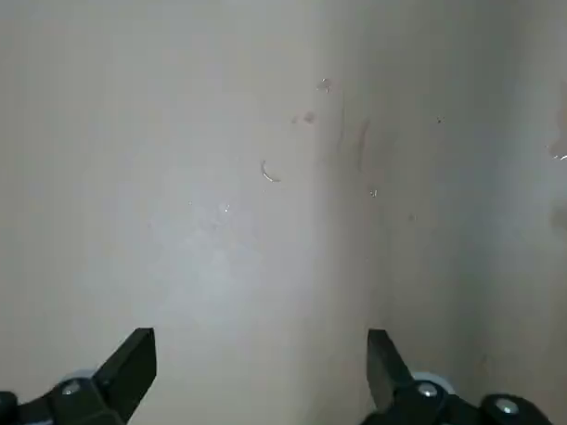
Operator: I'd like the distance from the camera to the spot at (439, 141). Use cm.
Robot: 53.6 centimetres or so.
Operator: the depth at the spot at (170, 61)? Use cm.
Robot: It's 52.6 centimetres away.
Operator: Any idea how far the spot at (83, 373) is from the spot at (302, 381)? Use cm.
Robot: They're about 37.1 centimetres apart.
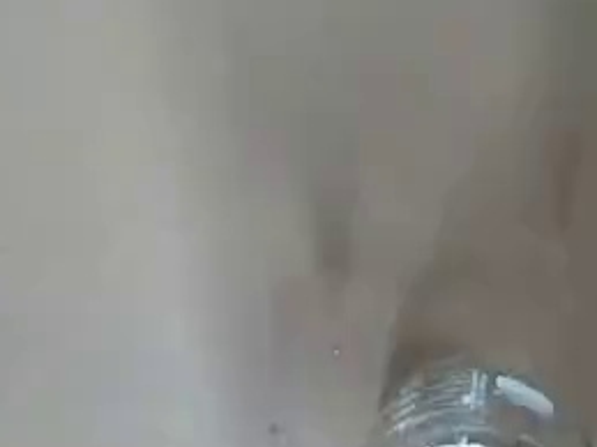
Operator: I'd like the distance from the camera to the spot at (535, 65). Use cm.
Robot: 20.7 centimetres or so.
Operator: the depth at the spot at (420, 137)? Use cm.
Robot: It's 21.5 centimetres away.
Operator: Any idea how far the spot at (139, 326) is from the spot at (307, 153)? Use cm.
Robot: They're about 6.2 centimetres apart.
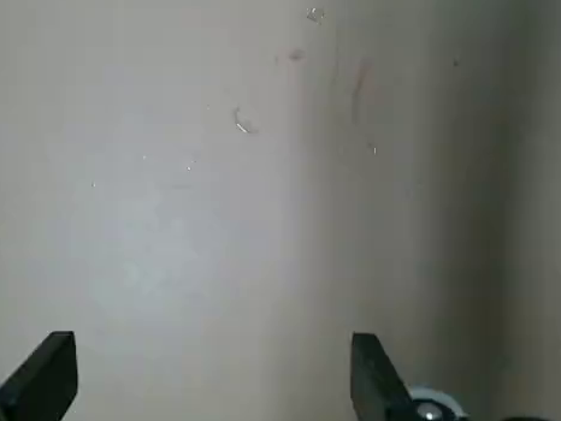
Operator: I'd like the distance from the camera to the spot at (319, 249). Use cm.
Robot: 60.7 centimetres or so.
Operator: the depth at the spot at (260, 272)? Use cm.
Robot: It's 60.9 centimetres away.
Operator: Any idea how far the spot at (541, 191) is from the spot at (137, 73)? Use cm.
Robot: They're about 52.1 centimetres apart.
